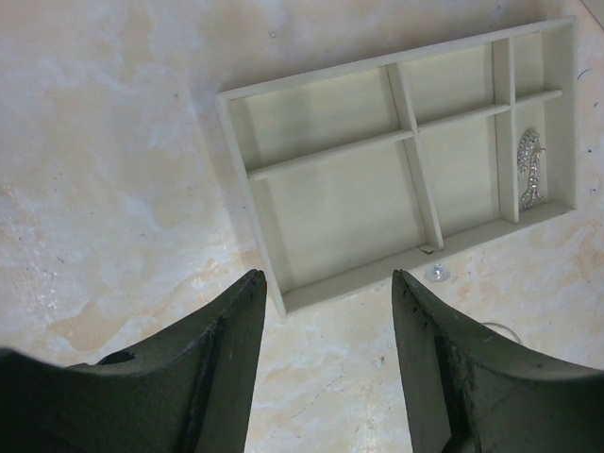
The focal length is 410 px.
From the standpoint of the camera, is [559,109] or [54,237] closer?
[54,237]

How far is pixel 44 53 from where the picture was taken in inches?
8.14

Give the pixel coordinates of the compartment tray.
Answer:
(242, 132)

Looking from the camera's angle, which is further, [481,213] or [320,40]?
[481,213]

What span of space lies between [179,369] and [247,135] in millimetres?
188

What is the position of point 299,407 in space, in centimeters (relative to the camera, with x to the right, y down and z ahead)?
(-0.1, 13.4, 30.1)

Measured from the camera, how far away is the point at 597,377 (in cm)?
3.8

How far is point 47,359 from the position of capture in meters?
0.246

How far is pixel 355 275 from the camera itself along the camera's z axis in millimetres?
272

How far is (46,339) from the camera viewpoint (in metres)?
0.243

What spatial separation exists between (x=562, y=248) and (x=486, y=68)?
169mm

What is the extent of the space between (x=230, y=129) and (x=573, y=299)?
0.330 m

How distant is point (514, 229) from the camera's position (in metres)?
0.279

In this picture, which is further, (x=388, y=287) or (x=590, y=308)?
(x=590, y=308)

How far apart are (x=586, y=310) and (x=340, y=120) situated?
29.5cm

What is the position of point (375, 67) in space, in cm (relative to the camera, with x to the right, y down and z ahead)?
(4.4, -9.6, 24.3)

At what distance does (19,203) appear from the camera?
0.221 metres

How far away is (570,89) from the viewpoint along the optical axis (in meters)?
0.259
